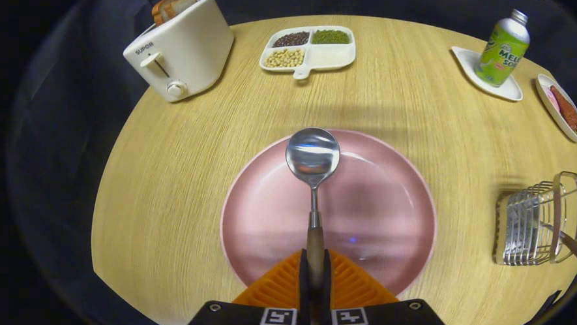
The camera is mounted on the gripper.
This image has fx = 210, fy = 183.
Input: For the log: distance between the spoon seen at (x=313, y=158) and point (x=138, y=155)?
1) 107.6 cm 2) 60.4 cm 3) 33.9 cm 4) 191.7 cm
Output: 3) 33.9 cm
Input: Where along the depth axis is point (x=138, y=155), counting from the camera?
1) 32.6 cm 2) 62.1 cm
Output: 1) 32.6 cm
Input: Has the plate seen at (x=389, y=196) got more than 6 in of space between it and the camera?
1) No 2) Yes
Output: 2) Yes
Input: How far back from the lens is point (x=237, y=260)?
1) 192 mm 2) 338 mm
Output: 1) 192 mm
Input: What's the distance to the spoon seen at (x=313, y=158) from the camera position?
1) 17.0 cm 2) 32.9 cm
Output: 1) 17.0 cm
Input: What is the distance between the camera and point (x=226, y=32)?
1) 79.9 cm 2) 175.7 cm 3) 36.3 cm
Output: 3) 36.3 cm
